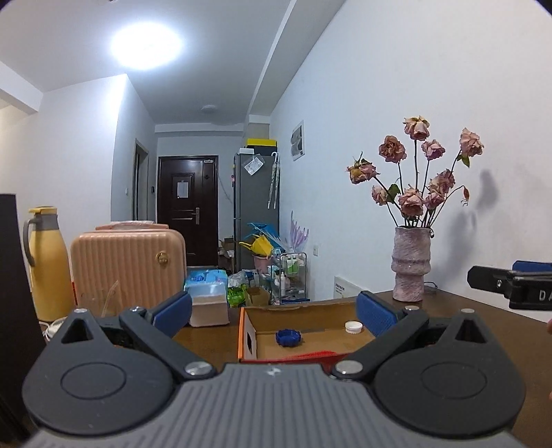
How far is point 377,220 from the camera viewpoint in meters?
1.265

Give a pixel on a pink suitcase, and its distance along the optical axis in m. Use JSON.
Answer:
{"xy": [128, 265], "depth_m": 0.523}

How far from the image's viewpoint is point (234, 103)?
3.583 meters

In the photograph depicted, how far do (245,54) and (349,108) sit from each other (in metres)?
1.587

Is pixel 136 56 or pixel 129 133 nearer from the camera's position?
pixel 136 56

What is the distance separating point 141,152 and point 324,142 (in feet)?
9.822

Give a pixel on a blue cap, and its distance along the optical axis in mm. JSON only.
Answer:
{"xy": [288, 338], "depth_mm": 505}

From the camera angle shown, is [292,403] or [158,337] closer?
[292,403]

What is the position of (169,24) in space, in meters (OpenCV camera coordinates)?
(-0.936, -1.819, 1.587)

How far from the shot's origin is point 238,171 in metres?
3.131

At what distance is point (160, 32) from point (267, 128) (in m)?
2.311

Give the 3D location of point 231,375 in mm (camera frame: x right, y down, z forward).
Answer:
(-11, 36, 56)

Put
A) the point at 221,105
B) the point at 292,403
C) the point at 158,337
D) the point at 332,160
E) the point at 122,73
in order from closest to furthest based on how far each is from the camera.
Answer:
1. the point at 292,403
2. the point at 158,337
3. the point at 332,160
4. the point at 122,73
5. the point at 221,105

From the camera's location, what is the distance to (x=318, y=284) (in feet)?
6.640

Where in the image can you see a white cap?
(354, 326)

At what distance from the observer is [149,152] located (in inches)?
155.63

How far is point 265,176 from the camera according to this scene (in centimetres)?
320.5

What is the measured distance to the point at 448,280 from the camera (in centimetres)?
78.1

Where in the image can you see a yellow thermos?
(48,265)

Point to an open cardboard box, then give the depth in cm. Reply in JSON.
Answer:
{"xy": [311, 308], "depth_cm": 56.6}

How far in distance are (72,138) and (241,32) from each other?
7.158 ft

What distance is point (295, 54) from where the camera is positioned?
2.067m
